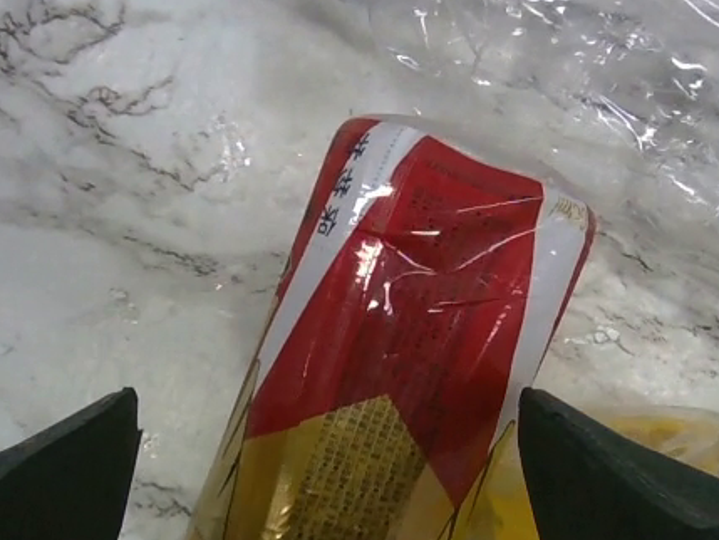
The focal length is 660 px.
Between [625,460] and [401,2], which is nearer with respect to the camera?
[625,460]

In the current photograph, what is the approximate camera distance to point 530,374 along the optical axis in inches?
5.98

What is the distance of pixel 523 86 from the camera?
208mm

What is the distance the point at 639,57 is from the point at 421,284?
0.12m

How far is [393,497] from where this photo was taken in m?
0.14

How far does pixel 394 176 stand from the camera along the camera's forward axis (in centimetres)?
14.3

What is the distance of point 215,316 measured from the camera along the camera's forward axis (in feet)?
0.68

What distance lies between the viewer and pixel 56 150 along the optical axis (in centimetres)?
21.2

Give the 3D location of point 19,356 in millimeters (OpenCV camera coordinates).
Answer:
(-110, 28, 209)

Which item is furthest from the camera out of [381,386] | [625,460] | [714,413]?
[714,413]

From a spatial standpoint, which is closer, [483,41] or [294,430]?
[294,430]

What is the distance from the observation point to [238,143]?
8.27 inches

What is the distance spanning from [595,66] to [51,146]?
17.3 cm

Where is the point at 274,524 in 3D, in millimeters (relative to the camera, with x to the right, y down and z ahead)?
(-19, 57, 143)

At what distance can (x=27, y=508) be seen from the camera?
0.10 meters

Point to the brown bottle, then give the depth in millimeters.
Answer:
(396, 420), 143 millimeters

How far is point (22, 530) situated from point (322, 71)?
158 mm

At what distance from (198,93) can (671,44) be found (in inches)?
5.80
